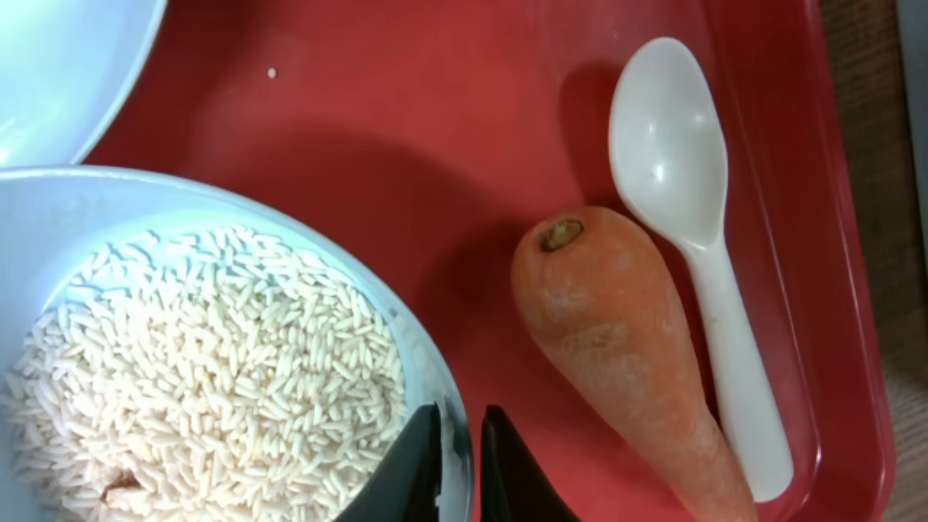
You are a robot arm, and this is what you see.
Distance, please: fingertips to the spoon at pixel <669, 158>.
I'd put it at 0.084 m.

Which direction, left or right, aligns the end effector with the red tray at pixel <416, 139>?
left

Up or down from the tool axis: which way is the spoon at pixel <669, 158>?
For pointing at the spoon at pixel <669, 158>, the required vertical shift in the gripper's frame is up.

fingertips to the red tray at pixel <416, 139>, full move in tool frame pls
It's 0.011 m left, 0.048 m up and 0.048 m forward.

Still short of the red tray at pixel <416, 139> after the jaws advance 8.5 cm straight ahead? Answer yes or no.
No

